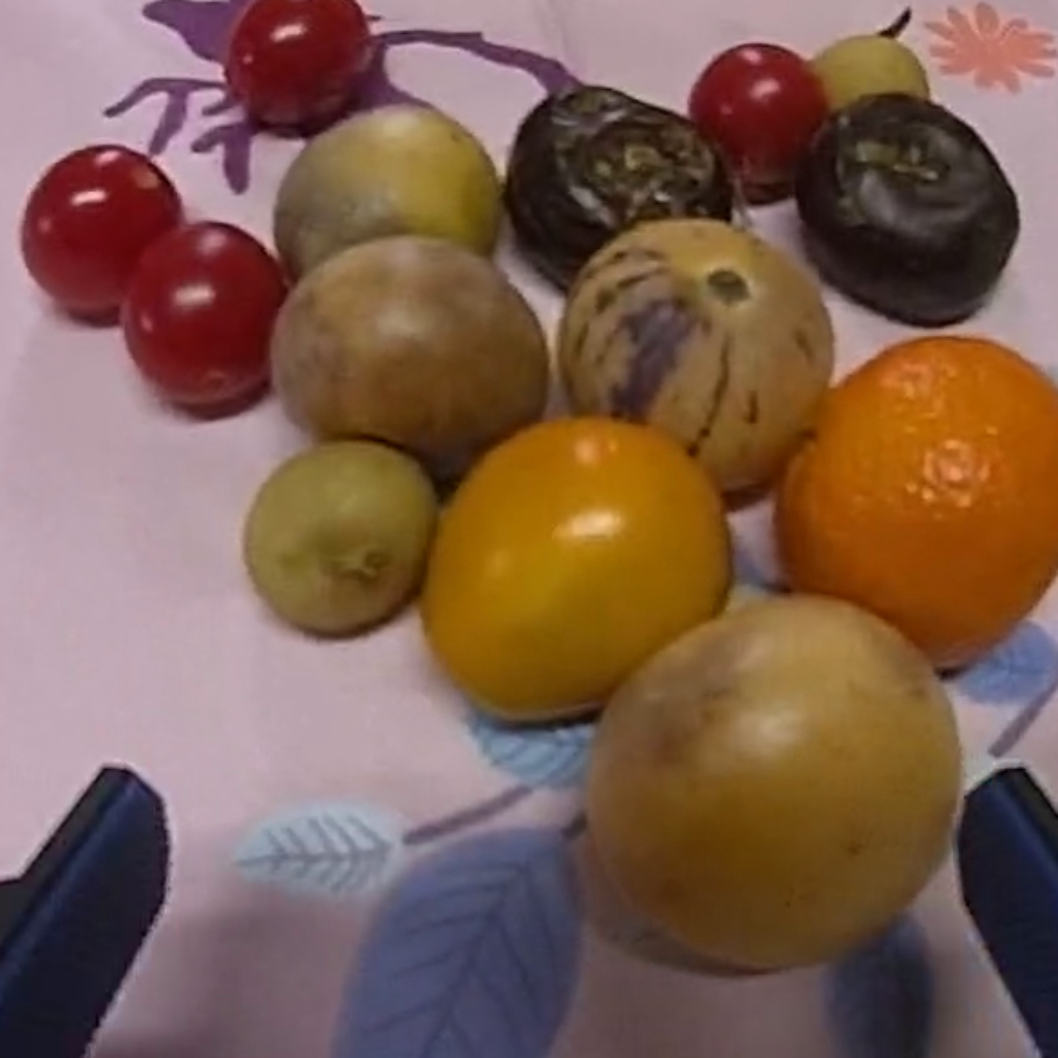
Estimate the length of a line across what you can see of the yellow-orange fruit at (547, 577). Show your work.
Actual size ~ 4.2 cm
Edge pixels: (438, 667), (693, 459)
Apparent size = sqrt((693 - 438)**2 + (667 - 459)**2) = 329 px
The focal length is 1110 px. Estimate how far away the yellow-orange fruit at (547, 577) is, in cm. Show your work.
Depth = focal length * actual size / apparent size = 1110 * 4.2 / 329 = 14.2 cm
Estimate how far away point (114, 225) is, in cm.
18.2
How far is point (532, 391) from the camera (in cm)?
16.0
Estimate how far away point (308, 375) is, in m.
0.155
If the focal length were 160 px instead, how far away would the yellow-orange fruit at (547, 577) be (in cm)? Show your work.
Depth = focal length * actual size / apparent size = 160 * 4.2 / 329 = 2.0 cm
